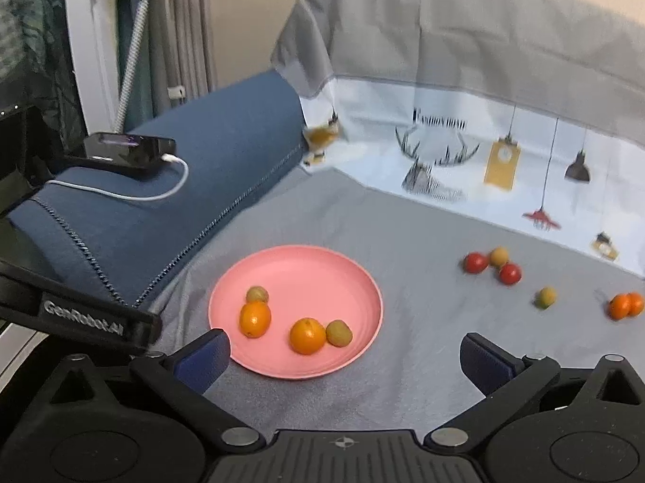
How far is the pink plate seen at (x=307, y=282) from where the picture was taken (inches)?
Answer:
17.5 in
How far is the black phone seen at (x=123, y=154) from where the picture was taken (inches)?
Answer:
14.5 in
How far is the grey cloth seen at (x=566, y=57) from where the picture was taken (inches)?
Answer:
21.3 in
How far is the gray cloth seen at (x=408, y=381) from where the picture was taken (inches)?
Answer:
13.8 in
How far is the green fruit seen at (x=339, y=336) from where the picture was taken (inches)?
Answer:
14.6 in
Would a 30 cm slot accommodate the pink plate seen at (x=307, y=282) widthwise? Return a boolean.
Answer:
true
